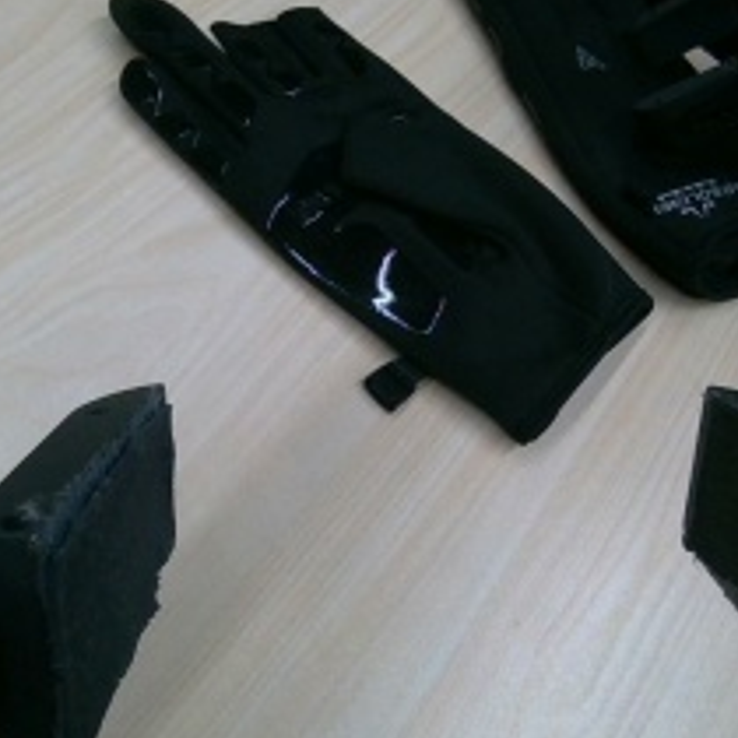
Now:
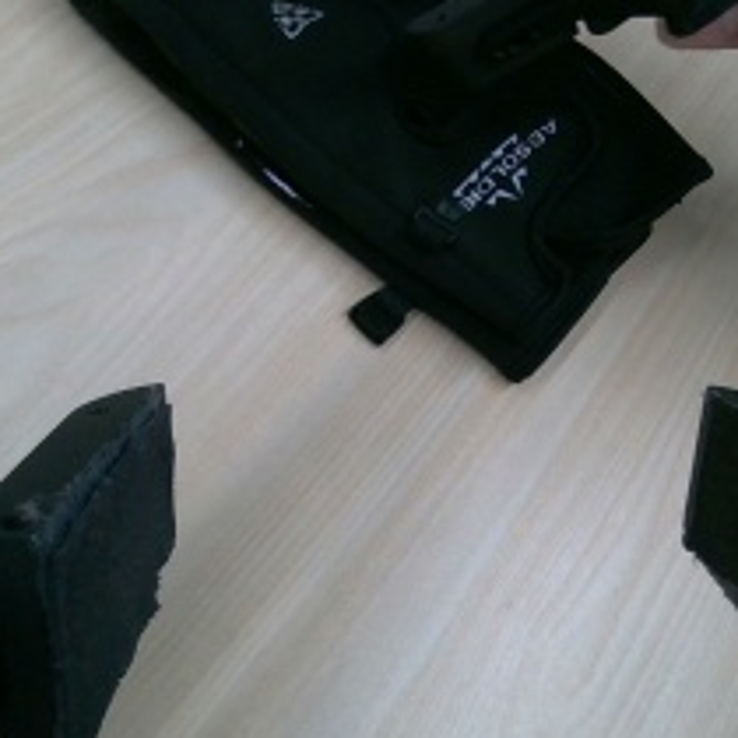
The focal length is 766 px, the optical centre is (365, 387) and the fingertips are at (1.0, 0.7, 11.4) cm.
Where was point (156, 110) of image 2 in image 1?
[190, 184]
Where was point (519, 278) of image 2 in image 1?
[523, 348]
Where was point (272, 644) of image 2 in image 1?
[301, 659]
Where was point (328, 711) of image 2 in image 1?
[352, 720]
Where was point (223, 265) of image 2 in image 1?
[254, 319]
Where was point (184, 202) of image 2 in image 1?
[218, 265]
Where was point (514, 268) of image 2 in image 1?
[521, 340]
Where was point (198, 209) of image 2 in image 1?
[230, 270]
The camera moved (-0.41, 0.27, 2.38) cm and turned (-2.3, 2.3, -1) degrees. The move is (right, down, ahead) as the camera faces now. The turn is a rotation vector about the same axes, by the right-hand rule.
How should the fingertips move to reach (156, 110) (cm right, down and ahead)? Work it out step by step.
In image 1: (190, 184)
Lens distortion: small
Corrected for the turn = (190, 184) rotated by (2.3, -2.3, 1) degrees = (159, 145)
Disparity in y = 145 - 110 = 35 px
Pixels from centre = 145 - 387 = -242 px
Depth = (focal length × move down - pixels from centre × move ahead) / disparity = (766 × 0.27 - (-242) × 2.38) / 35 = (206.82 - (-575.96)) / 35 = 782.78 / 35 = 22.4 cm
Right of the camera = (x - centre x) × depth / focal length = (156 - 365) × 22.4 / 766 = -6.1 cm
Down from the camera = (y - centre y) × depth / focal length = (110 - 387) × 22.4 / 766 = -8.1 cm
Offset = (right, down, depth) - fingertips = (-6.1, -8.1, 22.4) - (1.0, 0.7, 11.4) = (-7.1, -8.8, 11.0) cm
Would closing now pinch that exact spot? no
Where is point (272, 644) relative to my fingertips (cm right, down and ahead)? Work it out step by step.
In image 1: (301, 659)
Lens distortion: small
Corrected for the turn = (301, 659) rotated by (2.3, -2.3, 1) degrees = (267, 625)
Disparity in y = 625 - 644 = -19 px
Pixels from centre = 625 - 387 = 238 px
Depth = (focal length × move down - pixels from centre × move ahead) / disparity = (766 × 0.27 - 238 × 2.38) / (-19) = (206.82 - 566.44) / (-19) = -359.62 / (-19) = 18.9 cm
Right of the camera = (x - centre x) × depth / focal length = (272 - 365) × 18.9 / 766 = -2.3 cm
Down from the camera = (y - centre y) × depth / focal length = (644 - 387) × 18.9 / 766 = 6.3 cm
Offset = (right, down, depth) - fingertips = (-2.3, 6.3, 18.9) - (1.0, 0.7, 11.4) = (-3.3, 5.6, 7.5) cm
Would closing now pinch that exact spot? no
